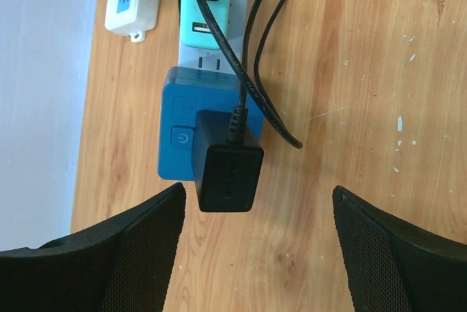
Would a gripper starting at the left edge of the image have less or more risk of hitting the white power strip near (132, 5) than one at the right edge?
more

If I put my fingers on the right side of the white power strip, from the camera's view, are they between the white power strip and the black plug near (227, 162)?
yes

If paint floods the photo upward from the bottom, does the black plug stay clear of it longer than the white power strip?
no

